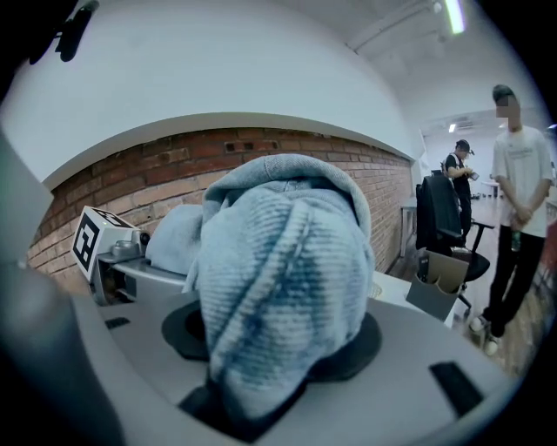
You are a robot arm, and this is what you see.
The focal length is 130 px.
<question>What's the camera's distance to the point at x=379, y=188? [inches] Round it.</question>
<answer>Roughly 38 in</answer>
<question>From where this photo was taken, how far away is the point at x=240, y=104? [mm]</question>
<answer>Roughly 316 mm</answer>
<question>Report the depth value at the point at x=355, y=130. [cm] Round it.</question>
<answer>Roughly 57 cm</answer>
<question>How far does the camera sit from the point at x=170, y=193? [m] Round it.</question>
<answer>Roughly 0.37 m</answer>
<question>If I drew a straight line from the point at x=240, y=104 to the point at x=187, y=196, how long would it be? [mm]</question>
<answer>Roughly 345 mm</answer>
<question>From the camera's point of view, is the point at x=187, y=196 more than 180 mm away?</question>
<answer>Yes</answer>
